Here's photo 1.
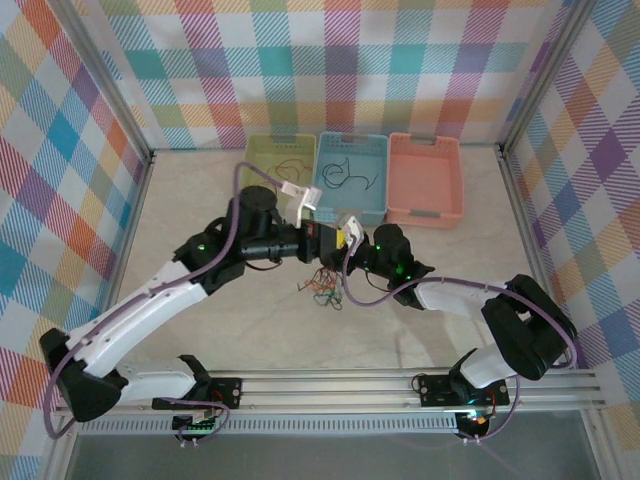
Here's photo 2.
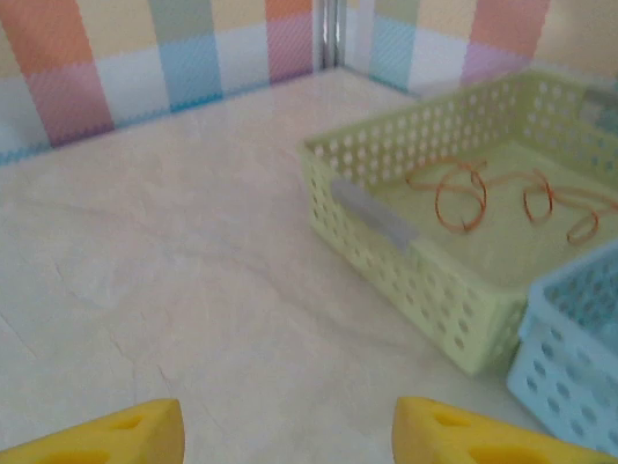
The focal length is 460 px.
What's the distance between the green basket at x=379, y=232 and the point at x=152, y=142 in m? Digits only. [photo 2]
0.366
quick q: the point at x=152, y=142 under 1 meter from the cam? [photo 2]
Yep.
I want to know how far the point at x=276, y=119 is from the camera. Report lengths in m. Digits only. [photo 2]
0.593
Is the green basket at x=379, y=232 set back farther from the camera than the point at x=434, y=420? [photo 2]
Yep.
